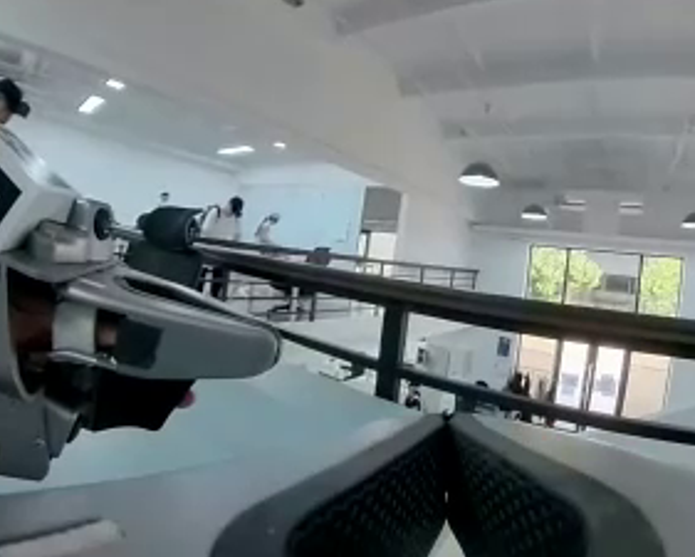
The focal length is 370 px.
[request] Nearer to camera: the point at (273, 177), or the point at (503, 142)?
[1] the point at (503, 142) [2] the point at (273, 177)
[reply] [1]
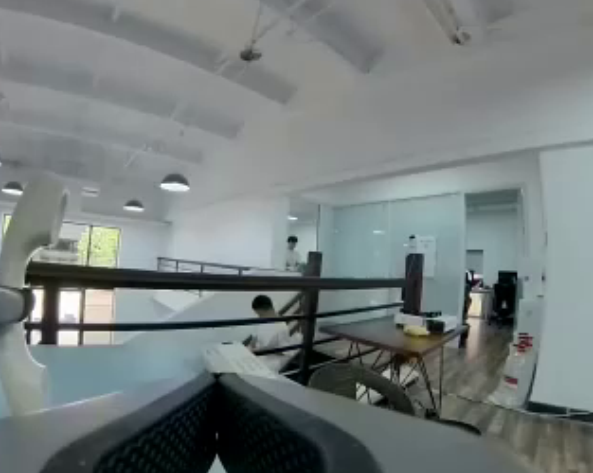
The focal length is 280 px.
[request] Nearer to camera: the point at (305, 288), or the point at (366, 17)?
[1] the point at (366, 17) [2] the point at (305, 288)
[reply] [2]
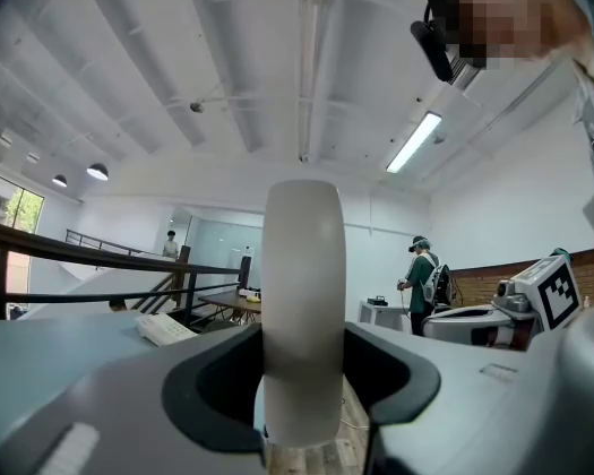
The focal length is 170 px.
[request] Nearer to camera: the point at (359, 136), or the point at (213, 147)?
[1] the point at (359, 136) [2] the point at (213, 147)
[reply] [1]
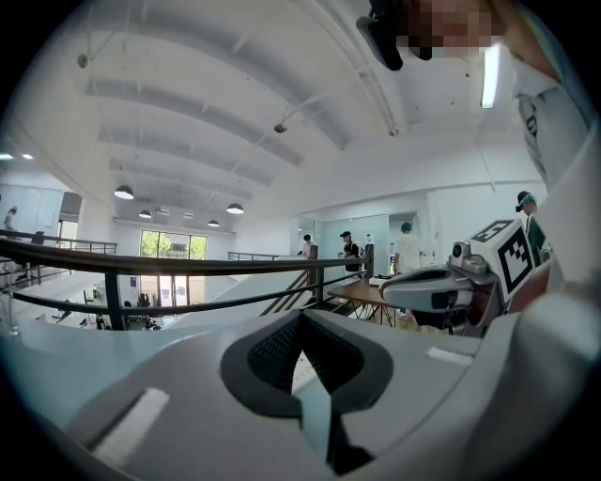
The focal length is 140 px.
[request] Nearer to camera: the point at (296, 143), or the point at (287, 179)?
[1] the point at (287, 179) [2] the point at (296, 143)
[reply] [2]
